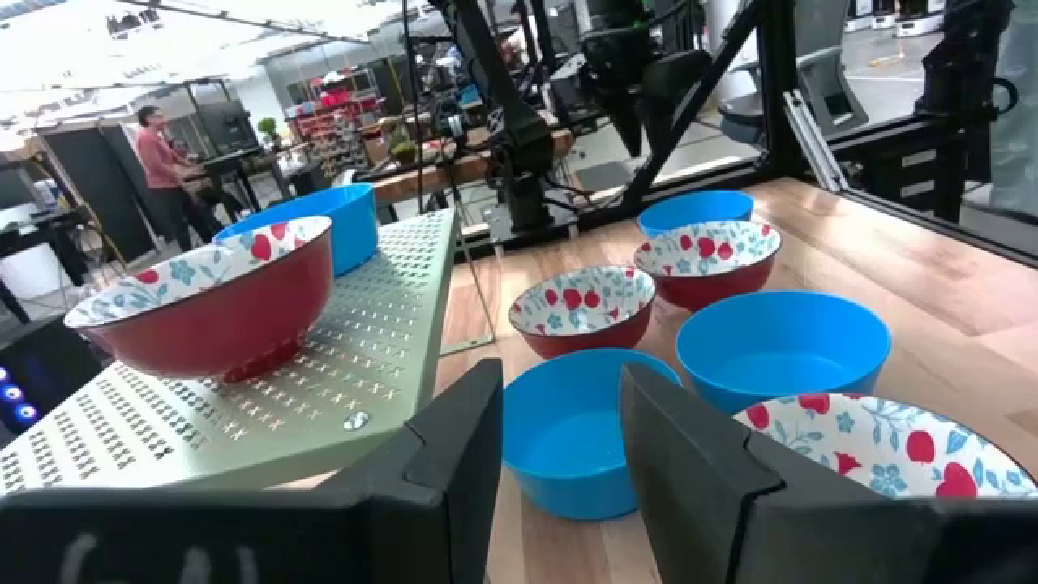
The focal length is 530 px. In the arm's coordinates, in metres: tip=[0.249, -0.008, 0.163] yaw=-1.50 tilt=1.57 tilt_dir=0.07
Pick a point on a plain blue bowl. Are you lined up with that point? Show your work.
Plain blue bowl: at (563, 438)
Going straight down, the gripper lands: below the image
Error right in the image ≈ -0.025 m
Error up in the image ≈ 0.212 m
Image right, in the arm's axes = (cos(yaw), sin(yaw)) = (cos(-1.50), sin(-1.50)) = (0.071, -0.997)
Image up, in the arm's axes = (-sin(yaw), cos(yaw)) = (0.997, 0.071)
Move = error right * image right + error up * image up = -0.025 * (0.071, -0.997) + 0.212 * (0.997, 0.071) = (0.210, 0.040) m
Target = tip + move = (0.249, -0.008) + (0.210, 0.040) = (0.459, 0.032) m
Distance to move = sqrt(0.210^2 + 0.040^2) = 0.214 m
Lined up (within 0.02 m)? 0.214 >= 0.02, so no
